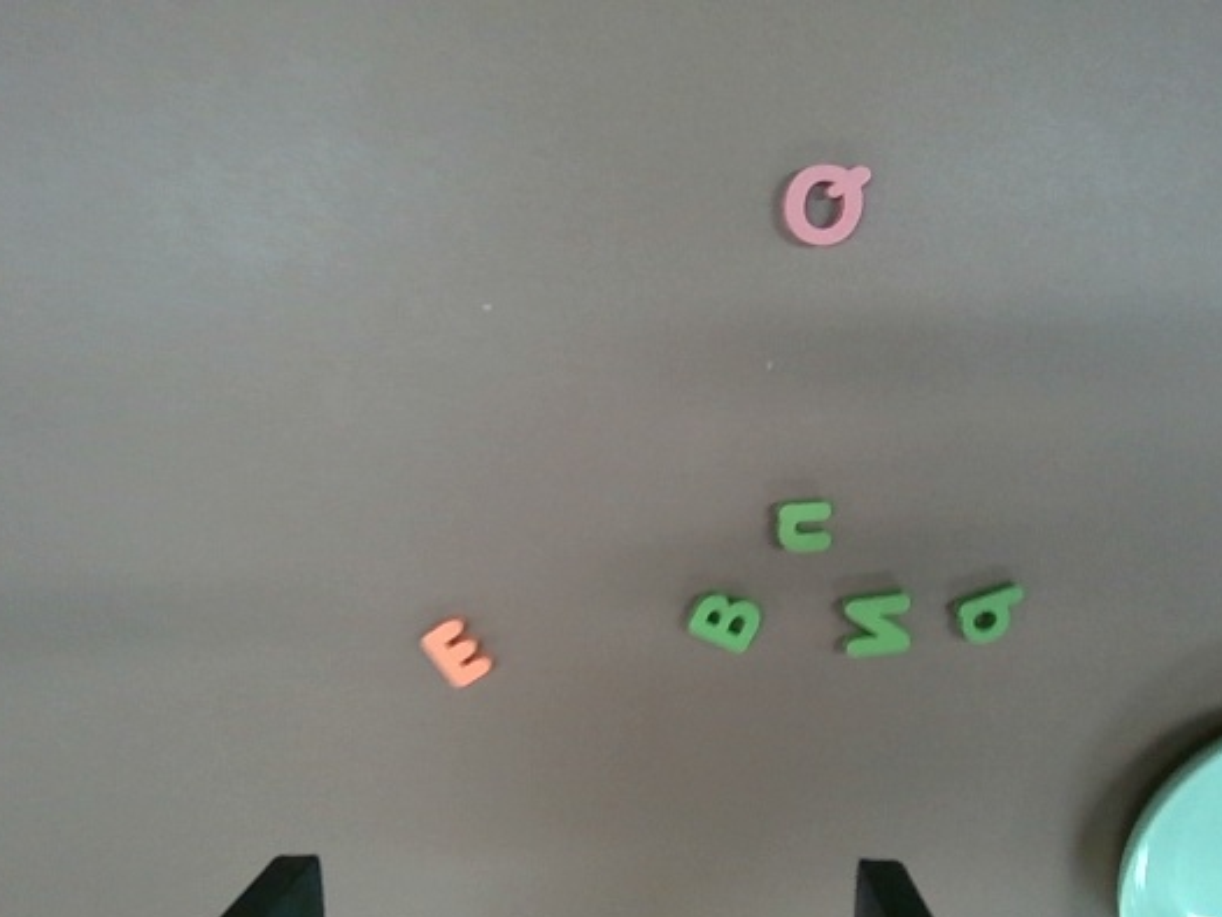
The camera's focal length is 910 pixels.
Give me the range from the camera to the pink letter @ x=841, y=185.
37.6 cm
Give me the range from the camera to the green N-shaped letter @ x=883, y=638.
44.3 cm
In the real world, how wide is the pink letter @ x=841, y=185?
3.4 cm
